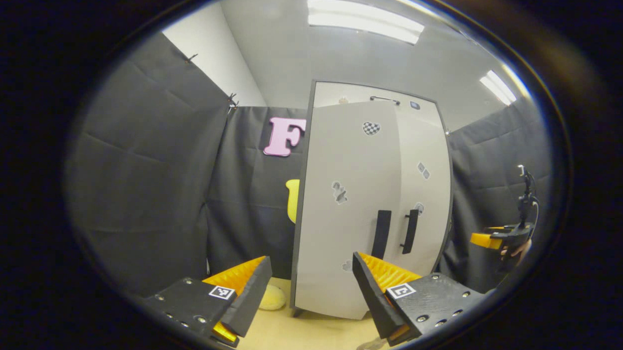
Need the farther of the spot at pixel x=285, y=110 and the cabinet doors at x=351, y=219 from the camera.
the spot at pixel x=285, y=110
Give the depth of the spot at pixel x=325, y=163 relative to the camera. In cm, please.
roughly 45.6cm
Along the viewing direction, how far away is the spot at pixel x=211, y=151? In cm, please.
roughly 93.5cm
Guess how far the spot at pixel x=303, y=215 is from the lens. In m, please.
roughly 0.455m
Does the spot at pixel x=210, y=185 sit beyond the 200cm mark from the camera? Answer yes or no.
no
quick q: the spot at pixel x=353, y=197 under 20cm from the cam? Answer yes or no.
no
